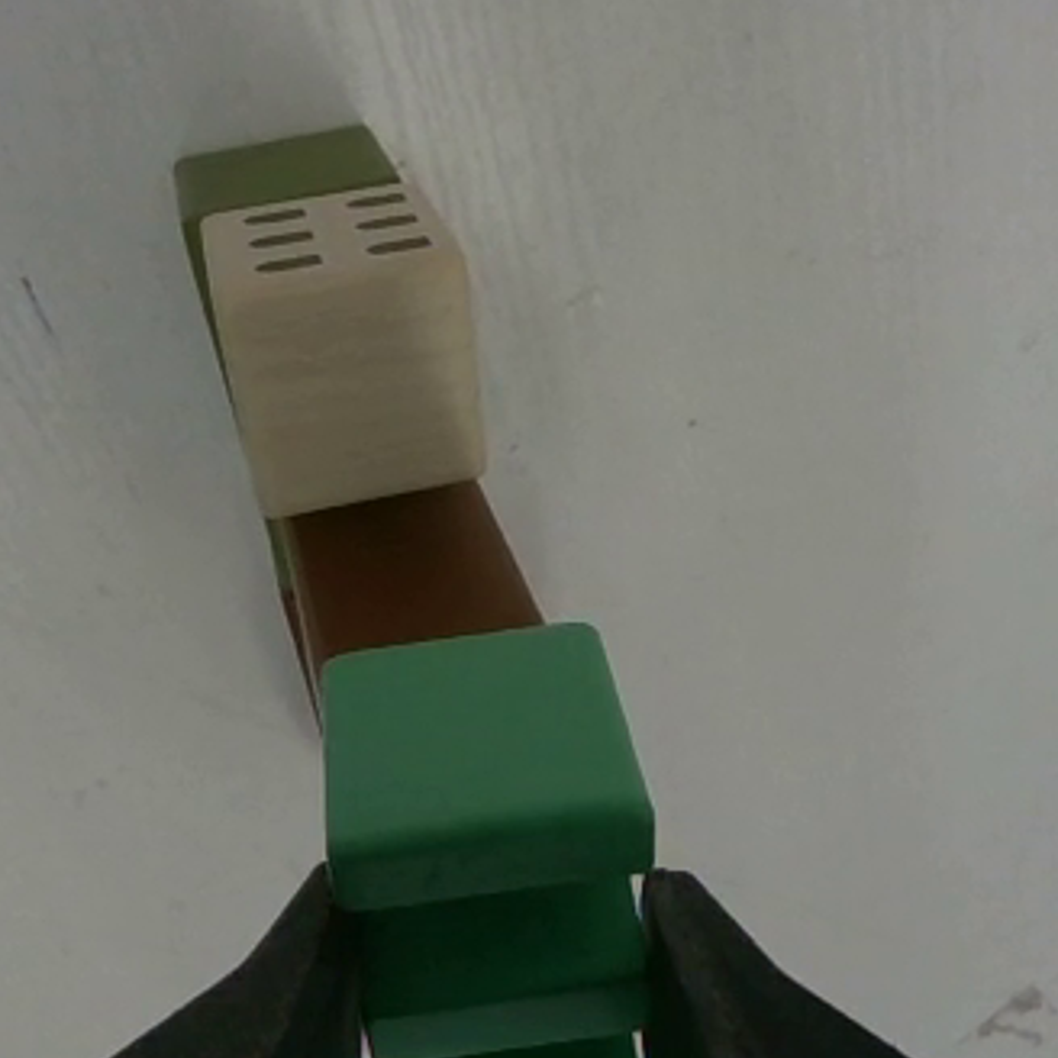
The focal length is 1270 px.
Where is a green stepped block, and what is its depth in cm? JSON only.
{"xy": [520, 969], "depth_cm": 12.8}
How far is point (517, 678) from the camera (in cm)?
13.1
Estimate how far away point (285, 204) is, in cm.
15.7
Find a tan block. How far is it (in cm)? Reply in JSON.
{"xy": [343, 301], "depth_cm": 13.9}
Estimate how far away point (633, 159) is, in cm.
19.6
